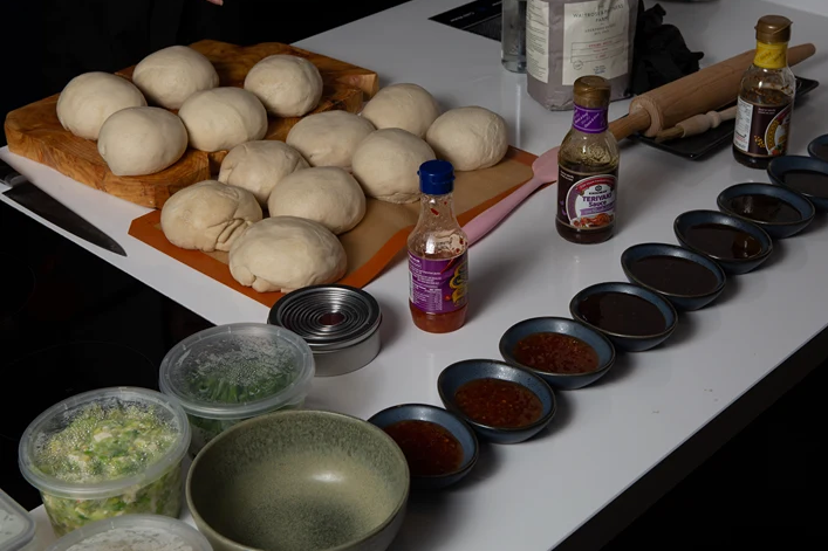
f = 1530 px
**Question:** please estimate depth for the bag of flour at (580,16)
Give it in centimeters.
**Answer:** 184.3cm

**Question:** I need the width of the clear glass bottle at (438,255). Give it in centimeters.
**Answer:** 5.7cm

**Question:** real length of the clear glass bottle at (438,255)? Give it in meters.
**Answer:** 0.168m

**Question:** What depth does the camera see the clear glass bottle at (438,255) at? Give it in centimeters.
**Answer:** 147.8cm

